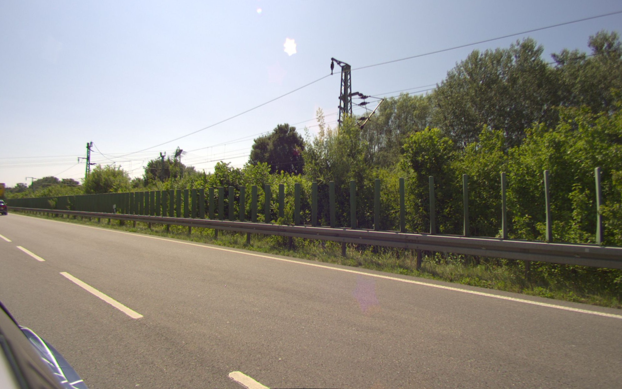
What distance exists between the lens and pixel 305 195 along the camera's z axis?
1290 centimetres

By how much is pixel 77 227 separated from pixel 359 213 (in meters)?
17.0

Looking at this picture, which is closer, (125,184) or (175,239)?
(175,239)

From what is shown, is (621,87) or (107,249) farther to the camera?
(107,249)

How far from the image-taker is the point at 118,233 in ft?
48.5

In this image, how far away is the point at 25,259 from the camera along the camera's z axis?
8147mm

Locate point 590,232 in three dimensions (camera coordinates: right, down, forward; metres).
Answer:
(4.87, 0.65, 5.53)

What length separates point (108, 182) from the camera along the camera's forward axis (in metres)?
29.7

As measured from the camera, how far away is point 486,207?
8.35 m

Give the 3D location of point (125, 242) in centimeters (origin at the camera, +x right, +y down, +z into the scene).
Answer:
(-645, 170, 1153)

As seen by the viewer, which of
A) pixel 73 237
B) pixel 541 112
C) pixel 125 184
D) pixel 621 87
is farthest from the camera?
pixel 541 112

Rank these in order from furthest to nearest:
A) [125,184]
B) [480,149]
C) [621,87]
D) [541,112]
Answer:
[541,112] > [125,184] > [480,149] > [621,87]

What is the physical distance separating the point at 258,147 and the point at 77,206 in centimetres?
3568

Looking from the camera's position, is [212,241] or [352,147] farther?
[352,147]

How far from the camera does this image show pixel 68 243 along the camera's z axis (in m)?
11.2

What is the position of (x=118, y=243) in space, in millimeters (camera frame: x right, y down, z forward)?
(-6563, 1702, 11301)

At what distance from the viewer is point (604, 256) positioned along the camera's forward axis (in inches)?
190

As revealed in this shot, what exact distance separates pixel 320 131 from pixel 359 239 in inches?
241

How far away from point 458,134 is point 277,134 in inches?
1195

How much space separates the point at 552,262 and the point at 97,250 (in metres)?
11.2

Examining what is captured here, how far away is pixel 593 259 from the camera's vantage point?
486 centimetres

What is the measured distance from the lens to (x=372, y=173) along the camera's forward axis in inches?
496

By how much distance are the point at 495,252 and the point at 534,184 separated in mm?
2937
